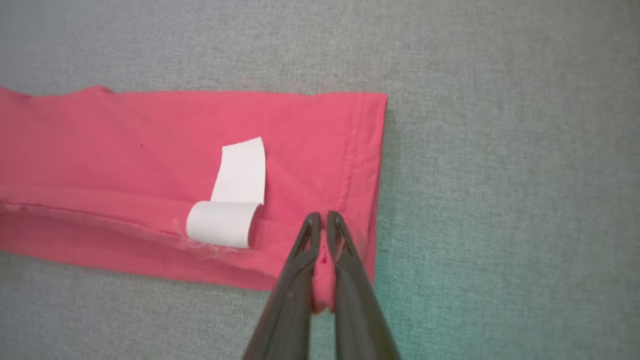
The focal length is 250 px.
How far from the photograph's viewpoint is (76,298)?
0.534 feet

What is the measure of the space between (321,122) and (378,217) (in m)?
0.06

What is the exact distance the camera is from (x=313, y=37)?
165mm

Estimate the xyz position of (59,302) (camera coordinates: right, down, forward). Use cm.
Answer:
(-18.6, 7.3, 16.6)

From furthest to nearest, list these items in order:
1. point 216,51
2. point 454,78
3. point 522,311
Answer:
point 216,51, point 454,78, point 522,311

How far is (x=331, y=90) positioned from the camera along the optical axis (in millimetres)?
154

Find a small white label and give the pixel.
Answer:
(234, 195)

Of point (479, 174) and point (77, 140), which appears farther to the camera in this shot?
point (77, 140)

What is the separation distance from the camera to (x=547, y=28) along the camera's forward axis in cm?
14.5

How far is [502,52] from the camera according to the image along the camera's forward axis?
0.474ft

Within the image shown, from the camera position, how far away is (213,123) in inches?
5.90

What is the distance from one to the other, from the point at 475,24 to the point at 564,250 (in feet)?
0.47

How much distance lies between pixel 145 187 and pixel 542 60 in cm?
24.6

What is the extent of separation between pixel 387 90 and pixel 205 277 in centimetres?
15.6

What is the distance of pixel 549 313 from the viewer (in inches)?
4.57

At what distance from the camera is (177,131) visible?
15.1cm

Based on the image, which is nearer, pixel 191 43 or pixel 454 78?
pixel 454 78

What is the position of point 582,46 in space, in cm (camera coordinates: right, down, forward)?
(16.0, -9.4, 13.9)
